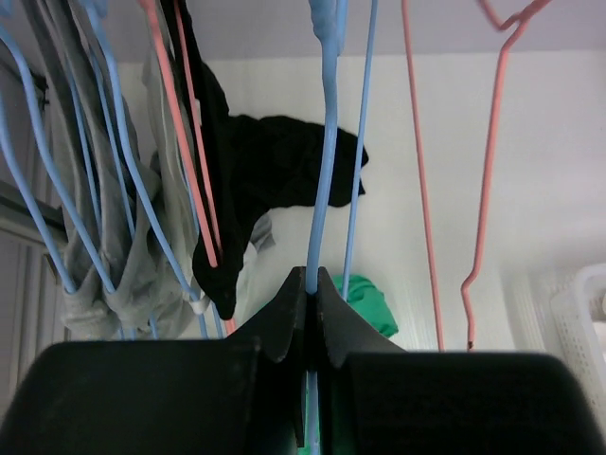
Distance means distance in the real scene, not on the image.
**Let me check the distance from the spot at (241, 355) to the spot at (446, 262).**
0.593 m

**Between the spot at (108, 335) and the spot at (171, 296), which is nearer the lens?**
The spot at (108, 335)

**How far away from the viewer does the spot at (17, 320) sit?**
0.506 m

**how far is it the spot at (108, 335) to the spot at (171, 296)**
0.280 m

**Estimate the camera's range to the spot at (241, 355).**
0.035 m

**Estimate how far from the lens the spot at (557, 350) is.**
0.561 m

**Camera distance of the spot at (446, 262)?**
0.582 m

